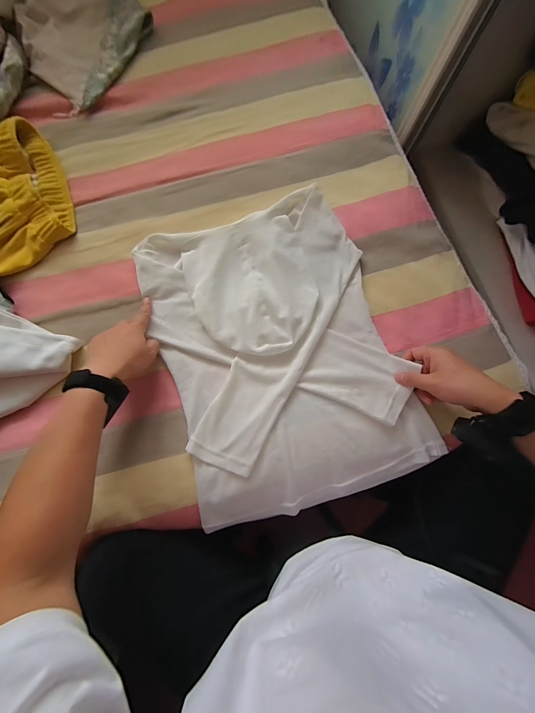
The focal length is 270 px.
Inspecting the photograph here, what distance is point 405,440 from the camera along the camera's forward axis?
16.99 inches

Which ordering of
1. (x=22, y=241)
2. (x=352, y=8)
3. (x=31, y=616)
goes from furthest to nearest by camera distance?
(x=352, y=8)
(x=22, y=241)
(x=31, y=616)

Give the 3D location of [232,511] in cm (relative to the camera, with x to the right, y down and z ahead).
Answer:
(-5.5, 24.8, 42.4)

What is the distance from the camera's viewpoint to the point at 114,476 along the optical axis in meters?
0.415

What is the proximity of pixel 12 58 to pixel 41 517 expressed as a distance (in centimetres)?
90.2

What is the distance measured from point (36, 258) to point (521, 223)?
1.019 metres

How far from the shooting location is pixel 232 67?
64.3 cm

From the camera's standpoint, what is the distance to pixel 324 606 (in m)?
0.291

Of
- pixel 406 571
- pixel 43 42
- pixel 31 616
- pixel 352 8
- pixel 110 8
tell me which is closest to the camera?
pixel 31 616

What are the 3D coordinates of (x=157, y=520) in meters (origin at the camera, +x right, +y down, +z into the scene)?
(-0.169, 0.252, 0.407)

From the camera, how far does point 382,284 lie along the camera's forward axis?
498mm

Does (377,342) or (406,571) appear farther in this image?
(377,342)

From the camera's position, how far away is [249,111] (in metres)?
0.594

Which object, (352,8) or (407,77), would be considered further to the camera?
(352,8)

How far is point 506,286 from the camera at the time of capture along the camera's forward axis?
616mm

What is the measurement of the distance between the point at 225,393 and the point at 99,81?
2.458 feet

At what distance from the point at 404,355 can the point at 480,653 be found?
338mm

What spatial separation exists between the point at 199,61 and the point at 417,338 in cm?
83.1

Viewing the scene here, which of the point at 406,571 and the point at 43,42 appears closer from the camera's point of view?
the point at 406,571

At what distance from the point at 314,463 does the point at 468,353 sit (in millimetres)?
323

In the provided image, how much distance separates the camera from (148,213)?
0.550 meters

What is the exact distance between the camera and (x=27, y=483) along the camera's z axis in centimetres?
26.0

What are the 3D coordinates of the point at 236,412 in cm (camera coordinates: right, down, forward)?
(-5.1, 9.3, 43.8)
